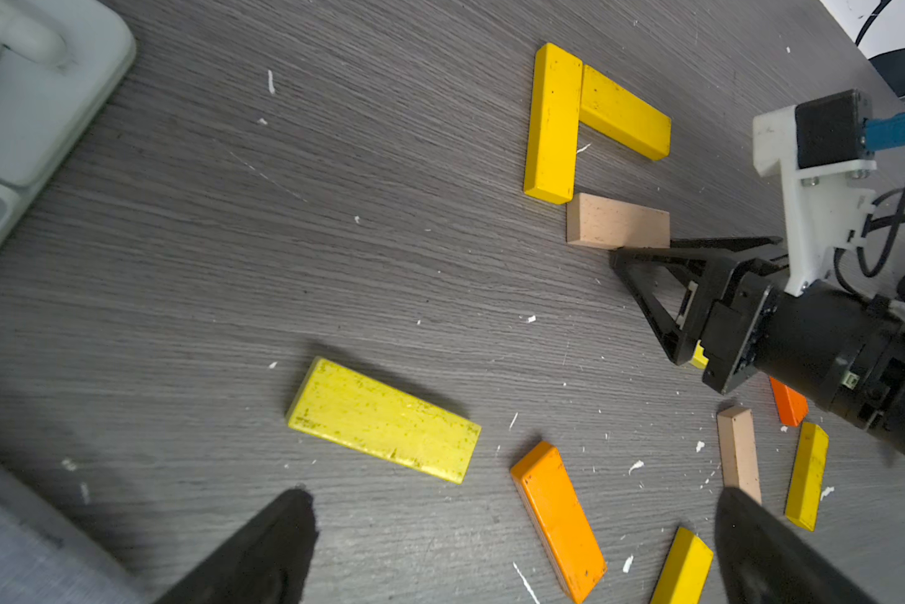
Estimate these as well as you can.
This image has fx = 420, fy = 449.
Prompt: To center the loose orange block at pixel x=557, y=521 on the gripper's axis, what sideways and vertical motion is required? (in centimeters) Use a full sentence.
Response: In the gripper frame, pointing the fingers straight at the loose orange block at pixel x=557, y=521 calls for a shift of 3.1 centimeters right and 13.4 centimeters down.

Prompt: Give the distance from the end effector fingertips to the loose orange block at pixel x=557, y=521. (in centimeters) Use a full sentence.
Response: From the end effector fingertips to the loose orange block at pixel x=557, y=521 it is 16.5 centimeters.

